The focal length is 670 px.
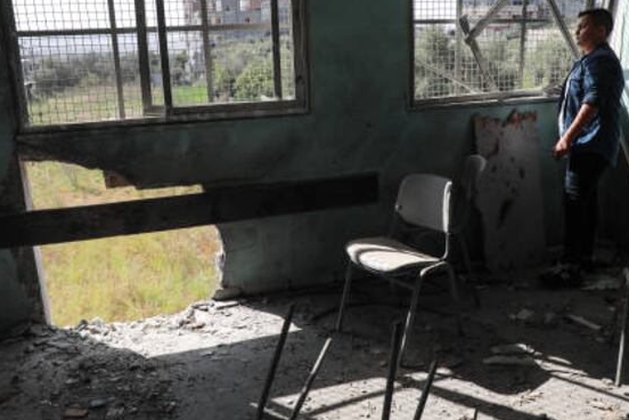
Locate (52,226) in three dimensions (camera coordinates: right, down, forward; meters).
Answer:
(-1.57, 0.10, 4.12)

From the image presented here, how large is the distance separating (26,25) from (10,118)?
21.3 inches

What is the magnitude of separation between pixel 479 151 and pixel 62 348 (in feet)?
10.2

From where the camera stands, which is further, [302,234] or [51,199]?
[51,199]

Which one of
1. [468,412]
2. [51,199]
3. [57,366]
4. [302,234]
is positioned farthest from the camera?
[51,199]

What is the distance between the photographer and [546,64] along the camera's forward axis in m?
5.25

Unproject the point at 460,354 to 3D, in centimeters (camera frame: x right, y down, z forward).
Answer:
(84, 82, 384)

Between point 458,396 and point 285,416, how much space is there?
0.88 m

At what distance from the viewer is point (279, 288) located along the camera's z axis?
15.7ft

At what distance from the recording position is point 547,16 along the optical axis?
16.8ft

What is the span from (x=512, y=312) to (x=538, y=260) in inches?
38.6

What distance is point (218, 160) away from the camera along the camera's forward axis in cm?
439

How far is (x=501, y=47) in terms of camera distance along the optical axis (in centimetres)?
506

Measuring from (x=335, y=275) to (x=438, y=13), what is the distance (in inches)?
79.5

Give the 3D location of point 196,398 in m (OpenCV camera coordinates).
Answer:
(-0.61, 0.97, 3.52)

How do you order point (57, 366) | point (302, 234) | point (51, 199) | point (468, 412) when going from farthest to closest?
point (51, 199) > point (302, 234) > point (57, 366) > point (468, 412)

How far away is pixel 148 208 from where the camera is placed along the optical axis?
428 cm

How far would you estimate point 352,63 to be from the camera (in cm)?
454

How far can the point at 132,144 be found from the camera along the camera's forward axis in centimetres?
417

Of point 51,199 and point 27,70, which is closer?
point 27,70

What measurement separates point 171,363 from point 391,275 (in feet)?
4.45

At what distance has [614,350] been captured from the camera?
3803 millimetres

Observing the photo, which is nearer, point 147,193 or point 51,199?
point 147,193
